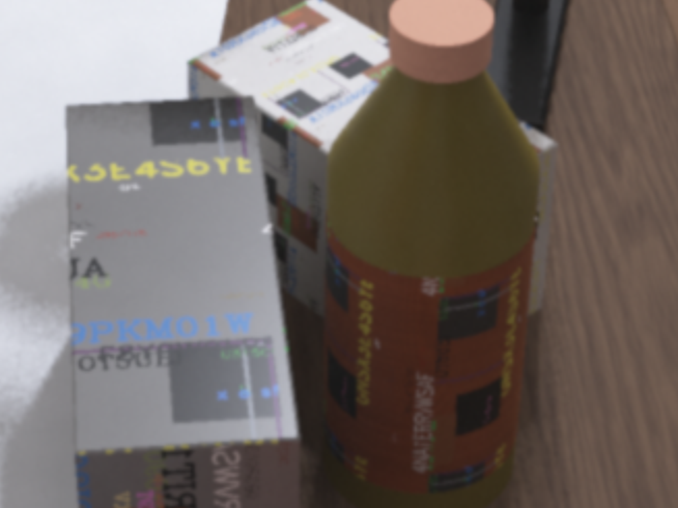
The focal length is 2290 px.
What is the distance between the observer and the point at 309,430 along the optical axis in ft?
2.564

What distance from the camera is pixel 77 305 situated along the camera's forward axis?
684mm

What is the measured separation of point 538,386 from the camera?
80.0 cm

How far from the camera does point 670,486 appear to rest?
76.4 centimetres

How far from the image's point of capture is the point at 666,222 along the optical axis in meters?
0.870

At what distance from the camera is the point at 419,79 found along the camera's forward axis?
0.656 meters

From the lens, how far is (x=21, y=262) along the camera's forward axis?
84.5cm
